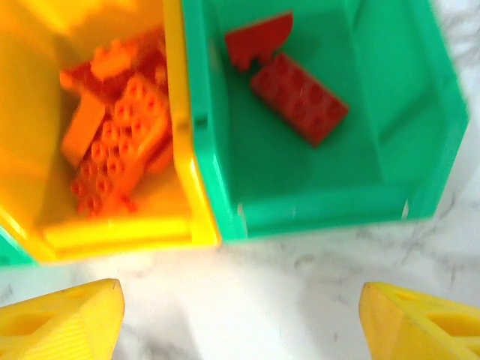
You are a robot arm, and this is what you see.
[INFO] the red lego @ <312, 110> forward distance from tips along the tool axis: 12.9 cm
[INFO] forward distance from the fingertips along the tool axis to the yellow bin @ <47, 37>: 16.0 cm
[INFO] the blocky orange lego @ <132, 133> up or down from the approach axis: Up
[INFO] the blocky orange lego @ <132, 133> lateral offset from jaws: Left: 6.9 cm
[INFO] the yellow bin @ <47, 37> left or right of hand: Left
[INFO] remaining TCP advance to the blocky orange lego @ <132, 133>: 11.1 cm
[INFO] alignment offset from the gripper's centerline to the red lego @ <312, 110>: Right: 4.6 cm / up: 3.3 cm
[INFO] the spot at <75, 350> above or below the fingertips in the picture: Below
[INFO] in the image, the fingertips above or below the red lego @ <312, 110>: Below
